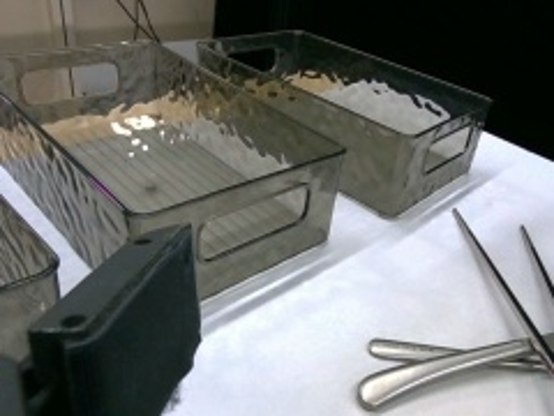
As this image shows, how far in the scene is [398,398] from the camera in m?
0.261

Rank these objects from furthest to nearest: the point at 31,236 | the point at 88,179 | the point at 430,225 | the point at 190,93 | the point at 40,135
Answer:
the point at 190,93 > the point at 430,225 > the point at 40,135 > the point at 88,179 > the point at 31,236

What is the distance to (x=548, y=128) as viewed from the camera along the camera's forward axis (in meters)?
0.885

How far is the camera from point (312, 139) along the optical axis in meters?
0.362

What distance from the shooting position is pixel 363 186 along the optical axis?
41.4 cm

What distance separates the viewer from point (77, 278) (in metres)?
0.323

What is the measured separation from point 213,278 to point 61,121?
0.830 ft

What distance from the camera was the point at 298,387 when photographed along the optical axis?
0.871ft

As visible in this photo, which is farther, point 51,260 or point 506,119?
point 506,119

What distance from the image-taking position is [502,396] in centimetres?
26.5

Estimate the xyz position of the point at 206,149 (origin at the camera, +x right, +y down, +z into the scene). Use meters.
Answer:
(-0.062, -0.054, 0.479)

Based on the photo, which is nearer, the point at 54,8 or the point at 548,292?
the point at 548,292

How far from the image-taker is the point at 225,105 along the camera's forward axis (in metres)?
0.437

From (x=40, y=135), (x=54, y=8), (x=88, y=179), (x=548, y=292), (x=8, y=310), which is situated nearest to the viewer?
(x=8, y=310)

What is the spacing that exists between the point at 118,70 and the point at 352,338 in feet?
1.095

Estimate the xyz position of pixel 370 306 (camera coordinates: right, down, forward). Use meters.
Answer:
(0.061, 0.064, 0.321)

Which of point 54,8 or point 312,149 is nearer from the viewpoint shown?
point 312,149

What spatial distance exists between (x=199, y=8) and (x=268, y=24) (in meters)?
0.527

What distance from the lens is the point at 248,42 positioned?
0.569 metres

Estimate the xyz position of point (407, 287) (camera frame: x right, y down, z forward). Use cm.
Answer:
(9.1, 5.5, 33.8)

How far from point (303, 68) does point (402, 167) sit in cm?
28.4

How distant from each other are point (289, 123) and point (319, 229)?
8.3cm

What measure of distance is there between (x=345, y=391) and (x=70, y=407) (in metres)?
0.216
